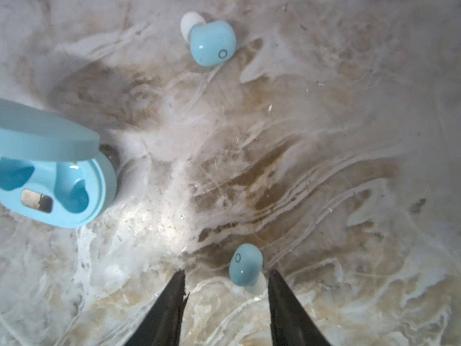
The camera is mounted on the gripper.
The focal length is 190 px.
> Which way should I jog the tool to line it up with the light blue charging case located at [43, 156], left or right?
Left.
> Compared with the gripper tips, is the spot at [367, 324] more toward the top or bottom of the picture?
Bottom.
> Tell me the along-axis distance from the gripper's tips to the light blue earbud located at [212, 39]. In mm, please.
38 mm.
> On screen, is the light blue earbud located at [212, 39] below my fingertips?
No.
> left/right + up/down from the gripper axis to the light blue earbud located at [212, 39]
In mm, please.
7 mm left; 99 mm up.
